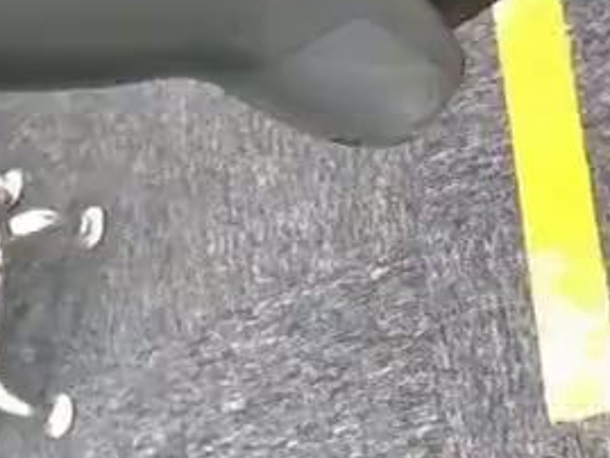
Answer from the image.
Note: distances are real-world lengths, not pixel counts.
distance from pixel (39, 275) to pixel (227, 243) is roughly 33.5 cm
Pixel (227, 243) has a depth from the camera of 108.8 cm.
Pixel (212, 153) sits 114.0 cm from the camera.
